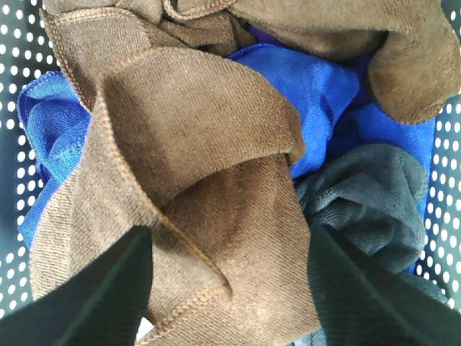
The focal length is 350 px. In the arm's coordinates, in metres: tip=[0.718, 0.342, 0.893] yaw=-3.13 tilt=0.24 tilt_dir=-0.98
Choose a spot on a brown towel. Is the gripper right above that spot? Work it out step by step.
Brown towel: at (195, 181)
Spot straight below the gripper: (238, 216)
Error right in the image ≈ -0.017 m
Error up in the image ≈ 0.017 m
Image right, in the arm's axes = (cos(yaw), sin(yaw)) = (cos(-3.13), sin(-3.13)) = (-1.000, -0.012)
Image up, in the arm's axes = (-sin(yaw), cos(yaw)) = (0.012, -1.000)
Move = error right × image right + error up × image up = -0.017 × (-1.000, -0.012) + 0.017 × (0.012, -1.000) = (0.017, -0.017) m
Target = tip + move = (0.718, 0.342) + (0.017, -0.017) = (0.735, 0.325) m
Distance to move = √(0.017² + (-0.017)²) = 0.024 m
Lined up (within 0.02 m)? 0.024 ≥ 0.02, so no
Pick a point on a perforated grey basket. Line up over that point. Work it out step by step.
Perforated grey basket: at (18, 58)
Spot straight below the gripper: (238, 216)
Error right in the image ≈ -0.131 m
Error up in the image ≈ 0.071 m
Image right, in the arm's axes = (cos(yaw), sin(yaw)) = (cos(-3.13), sin(-3.13)) = (-1.000, -0.012)
Image up, in the arm's axes = (-sin(yaw), cos(yaw)) = (0.012, -1.000)
Move = error right × image right + error up × image up = -0.131 × (-1.000, -0.012) + 0.071 × (0.012, -1.000) = (0.132, -0.069) m
Target = tip + move = (0.718, 0.342) + (0.132, -0.069) = (0.850, 0.273) m
Distance to move = √(0.132² + (-0.069)²) = 0.149 m
Lined up before moving (within 0.02 m)? 0.149 ≥ 0.02, so no
